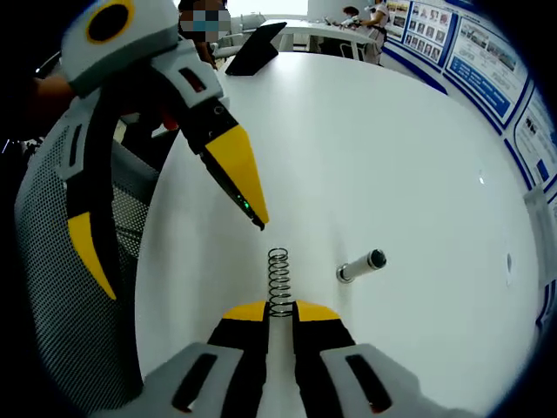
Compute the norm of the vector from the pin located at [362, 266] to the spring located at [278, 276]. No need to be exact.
0.07 m or so.

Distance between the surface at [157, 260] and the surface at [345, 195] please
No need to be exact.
That's roughly 0.20 m.

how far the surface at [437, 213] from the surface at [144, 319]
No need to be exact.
approx 0.34 m

